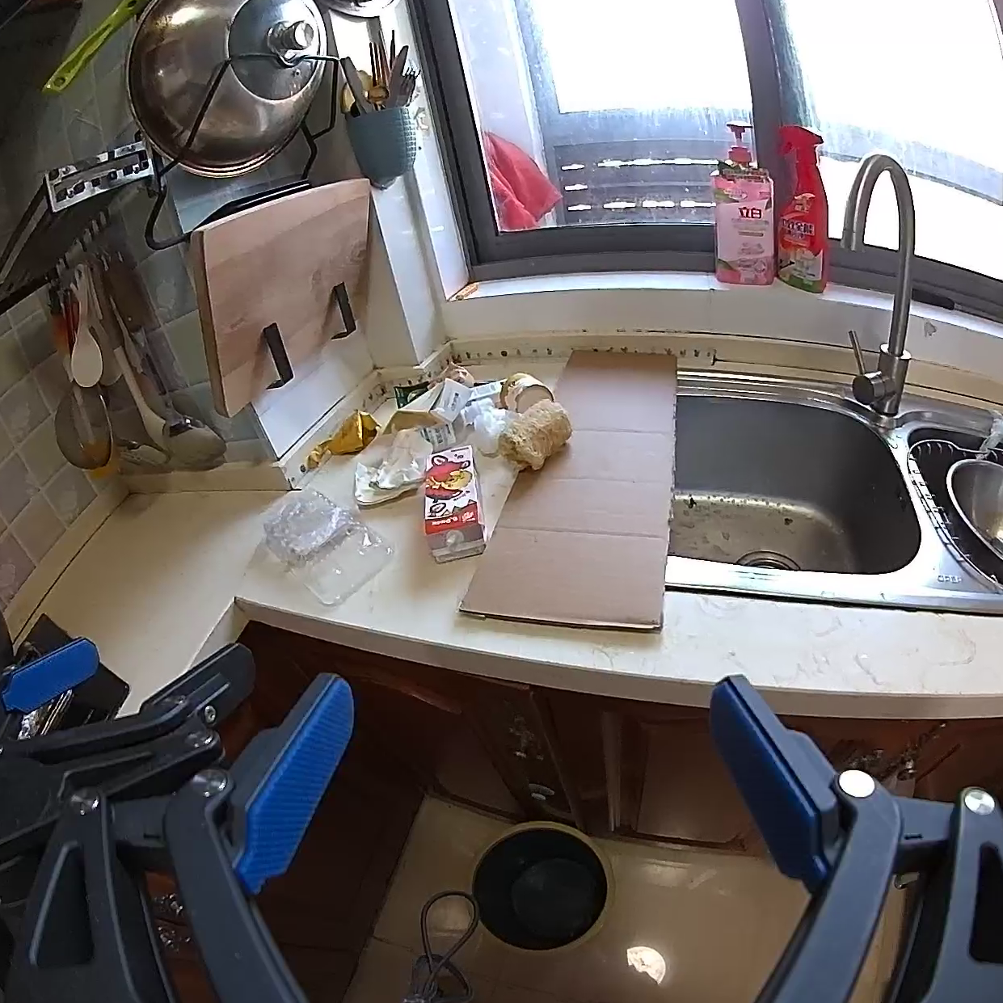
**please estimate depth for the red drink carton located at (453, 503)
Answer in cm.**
46.9

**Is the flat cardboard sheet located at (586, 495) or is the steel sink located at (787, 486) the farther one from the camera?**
steel sink

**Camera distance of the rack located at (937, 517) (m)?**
0.420

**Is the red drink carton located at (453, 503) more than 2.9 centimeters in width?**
yep

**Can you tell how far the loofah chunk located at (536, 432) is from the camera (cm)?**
51.8

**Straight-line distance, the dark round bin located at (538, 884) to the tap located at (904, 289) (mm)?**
1177

